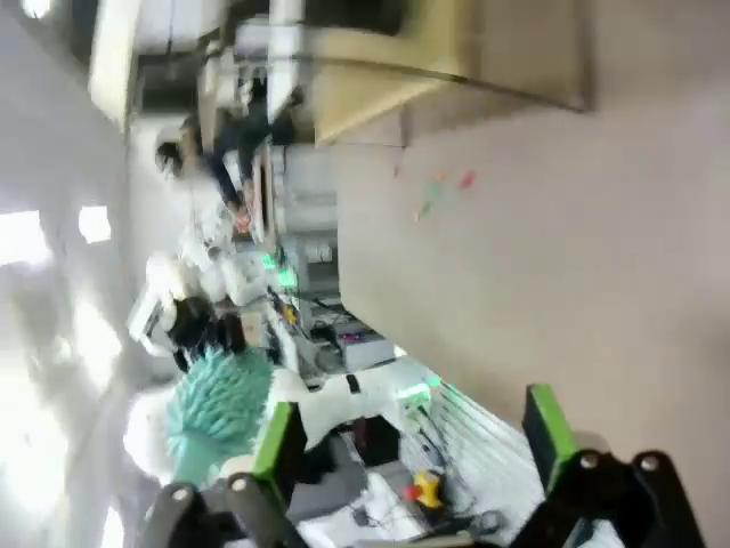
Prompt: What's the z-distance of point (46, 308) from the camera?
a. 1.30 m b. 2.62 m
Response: b.

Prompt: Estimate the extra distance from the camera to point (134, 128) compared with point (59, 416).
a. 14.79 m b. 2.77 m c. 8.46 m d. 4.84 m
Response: b.

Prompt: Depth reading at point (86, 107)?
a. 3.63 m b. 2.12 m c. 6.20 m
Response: a.

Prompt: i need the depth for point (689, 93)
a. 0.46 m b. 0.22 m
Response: b.

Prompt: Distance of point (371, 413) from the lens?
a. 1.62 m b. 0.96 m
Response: b.

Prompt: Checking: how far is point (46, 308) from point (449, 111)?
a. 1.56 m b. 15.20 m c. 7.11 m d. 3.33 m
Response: d.

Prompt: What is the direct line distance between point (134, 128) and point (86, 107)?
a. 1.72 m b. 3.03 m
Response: a.

